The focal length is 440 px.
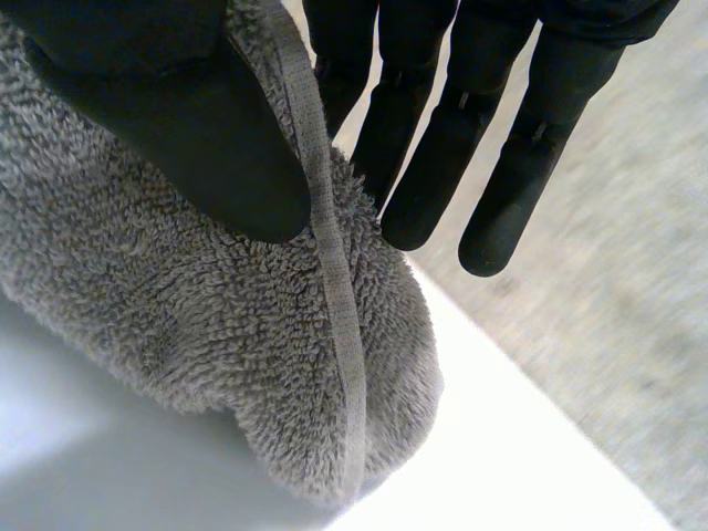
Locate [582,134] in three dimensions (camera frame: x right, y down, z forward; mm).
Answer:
(293, -161, 545)

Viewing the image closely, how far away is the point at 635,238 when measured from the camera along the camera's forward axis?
525 mm

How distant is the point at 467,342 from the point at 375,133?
42.5 centimetres

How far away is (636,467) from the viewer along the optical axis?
53.5cm

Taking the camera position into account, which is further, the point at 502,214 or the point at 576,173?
the point at 576,173

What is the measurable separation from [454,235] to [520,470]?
0.340 m

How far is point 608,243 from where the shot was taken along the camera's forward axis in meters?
0.538

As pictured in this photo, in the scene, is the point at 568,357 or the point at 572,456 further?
the point at 568,357

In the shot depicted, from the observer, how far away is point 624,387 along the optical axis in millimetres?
537

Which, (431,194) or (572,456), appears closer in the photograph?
(431,194)

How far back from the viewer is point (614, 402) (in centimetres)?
54.2

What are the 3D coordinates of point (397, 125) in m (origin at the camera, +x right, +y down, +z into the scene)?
(0.015, -0.043, 0.138)

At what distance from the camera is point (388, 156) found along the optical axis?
5.52 inches

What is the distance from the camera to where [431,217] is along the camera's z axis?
0.441 feet

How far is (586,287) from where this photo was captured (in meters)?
0.550

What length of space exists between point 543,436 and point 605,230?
26.5 centimetres

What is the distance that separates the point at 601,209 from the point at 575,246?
5.3cm
